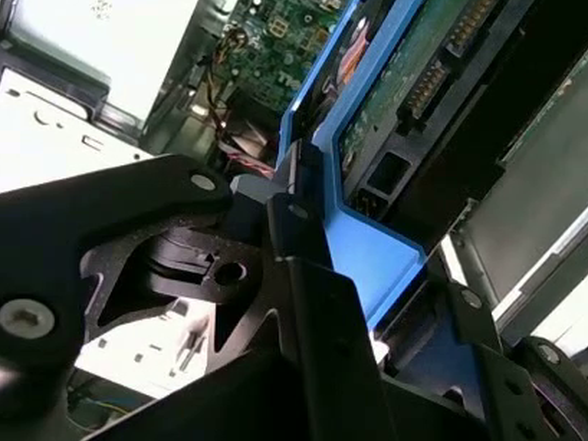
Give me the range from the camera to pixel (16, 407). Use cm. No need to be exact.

7 centimeters

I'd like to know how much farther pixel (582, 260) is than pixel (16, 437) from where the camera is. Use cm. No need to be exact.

25 centimeters

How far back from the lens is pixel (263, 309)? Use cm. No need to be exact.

10 centimeters

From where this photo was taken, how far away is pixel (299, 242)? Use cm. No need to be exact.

11 centimeters

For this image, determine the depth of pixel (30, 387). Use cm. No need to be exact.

6 centimeters

